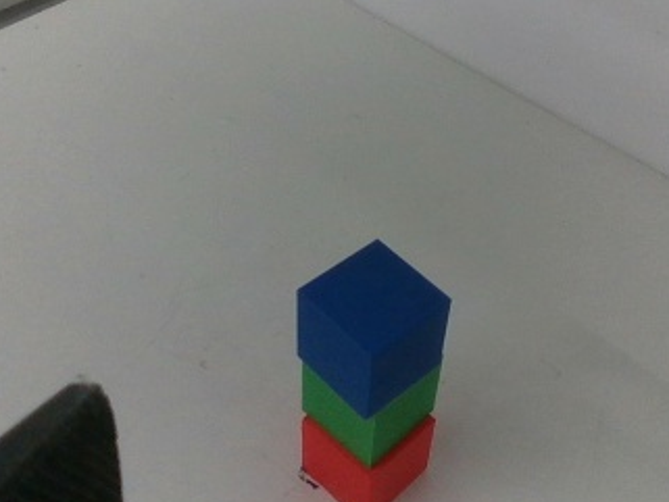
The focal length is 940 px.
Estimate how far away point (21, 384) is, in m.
0.549
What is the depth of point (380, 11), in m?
0.834
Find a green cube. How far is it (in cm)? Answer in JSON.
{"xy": [372, 434], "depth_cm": 44.4}
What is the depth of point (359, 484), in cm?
47.9
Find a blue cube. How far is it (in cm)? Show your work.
Position in the image: (372, 309)
Edge pixels: (319, 375), (420, 275)
Span in the image = √((420 − 319)² + (375 − 275)²) = 142 px
True span ≈ 6.6 cm
Distance from the camera = focal length × true span / span in the image = 940 × 6.6 / 142 = 43.7 cm
